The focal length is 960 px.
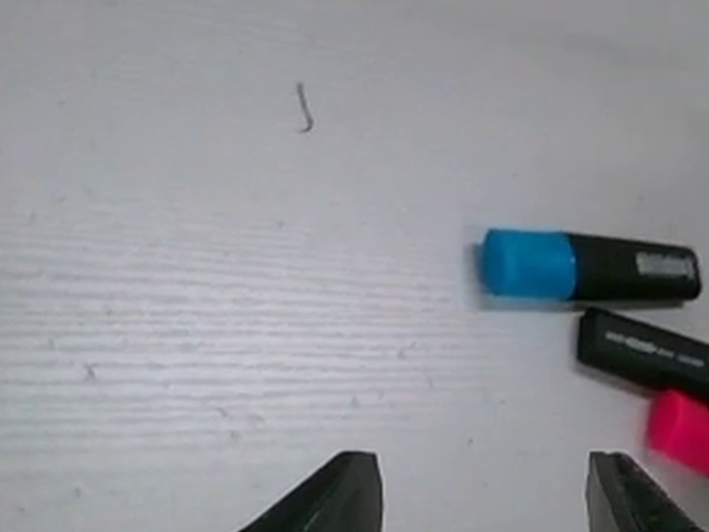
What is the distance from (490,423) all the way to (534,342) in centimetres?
3.9

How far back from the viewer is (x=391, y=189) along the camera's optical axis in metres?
0.353

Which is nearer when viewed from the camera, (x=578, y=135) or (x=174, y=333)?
(x=174, y=333)

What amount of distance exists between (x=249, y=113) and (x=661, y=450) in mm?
195

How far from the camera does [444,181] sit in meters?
0.363

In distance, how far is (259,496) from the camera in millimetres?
292

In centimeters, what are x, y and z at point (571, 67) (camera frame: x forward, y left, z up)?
(41.4, -9.4, 8.6)

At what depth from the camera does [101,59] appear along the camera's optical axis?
32.4cm

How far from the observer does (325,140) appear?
34.8 cm

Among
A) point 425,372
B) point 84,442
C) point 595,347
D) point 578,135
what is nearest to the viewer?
point 84,442

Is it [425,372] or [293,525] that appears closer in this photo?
[293,525]

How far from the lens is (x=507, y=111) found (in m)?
0.390

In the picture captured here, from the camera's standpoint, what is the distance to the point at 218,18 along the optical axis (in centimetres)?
34.8

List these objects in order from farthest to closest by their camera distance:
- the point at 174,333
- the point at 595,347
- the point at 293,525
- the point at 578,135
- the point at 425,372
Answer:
the point at 578,135, the point at 595,347, the point at 425,372, the point at 174,333, the point at 293,525

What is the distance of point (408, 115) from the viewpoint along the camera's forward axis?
0.368 meters

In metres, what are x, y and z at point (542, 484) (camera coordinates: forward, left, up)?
(0.334, -0.067, -0.079)

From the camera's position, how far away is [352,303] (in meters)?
0.329

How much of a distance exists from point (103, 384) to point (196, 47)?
0.120 meters

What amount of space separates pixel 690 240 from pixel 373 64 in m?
0.159

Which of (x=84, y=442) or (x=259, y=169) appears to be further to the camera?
(x=259, y=169)

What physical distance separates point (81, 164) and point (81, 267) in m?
0.033

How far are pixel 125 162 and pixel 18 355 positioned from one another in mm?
69

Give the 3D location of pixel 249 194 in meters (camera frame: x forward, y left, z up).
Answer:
(0.329, 0.033, 0.023)
